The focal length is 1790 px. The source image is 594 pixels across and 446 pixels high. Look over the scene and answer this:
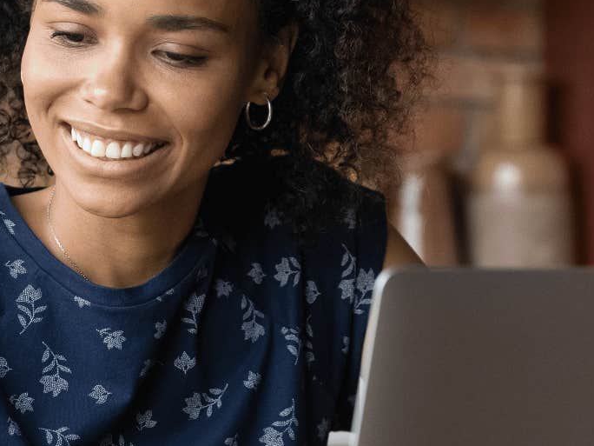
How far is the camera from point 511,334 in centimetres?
77

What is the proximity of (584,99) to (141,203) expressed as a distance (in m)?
1.91

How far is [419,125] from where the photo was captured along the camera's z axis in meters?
3.18

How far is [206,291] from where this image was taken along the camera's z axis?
4.93 feet

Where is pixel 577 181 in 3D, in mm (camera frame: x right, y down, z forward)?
(489, -73, 3212)

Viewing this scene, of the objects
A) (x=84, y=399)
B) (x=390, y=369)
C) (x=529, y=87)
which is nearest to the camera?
(x=390, y=369)

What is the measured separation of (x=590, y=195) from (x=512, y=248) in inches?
7.7

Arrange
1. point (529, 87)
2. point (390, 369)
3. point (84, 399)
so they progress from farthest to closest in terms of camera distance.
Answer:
point (529, 87)
point (84, 399)
point (390, 369)

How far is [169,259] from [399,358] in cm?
77

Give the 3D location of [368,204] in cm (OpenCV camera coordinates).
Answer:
(6, -2, 162)

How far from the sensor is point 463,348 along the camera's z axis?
76 centimetres

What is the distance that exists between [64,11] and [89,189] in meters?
0.14

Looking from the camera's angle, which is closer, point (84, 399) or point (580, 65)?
point (84, 399)

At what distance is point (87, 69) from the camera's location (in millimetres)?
1359

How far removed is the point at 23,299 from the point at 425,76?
485 millimetres

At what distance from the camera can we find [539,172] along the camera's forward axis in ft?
10.2

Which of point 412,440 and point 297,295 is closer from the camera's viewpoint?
point 412,440

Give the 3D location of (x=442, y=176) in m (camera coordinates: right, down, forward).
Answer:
(0.24, -0.08, 3.08)

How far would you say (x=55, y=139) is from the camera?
1402mm

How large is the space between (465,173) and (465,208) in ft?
0.27

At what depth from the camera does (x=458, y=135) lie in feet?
10.6

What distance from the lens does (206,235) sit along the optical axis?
1.53 meters

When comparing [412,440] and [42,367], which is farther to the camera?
[42,367]
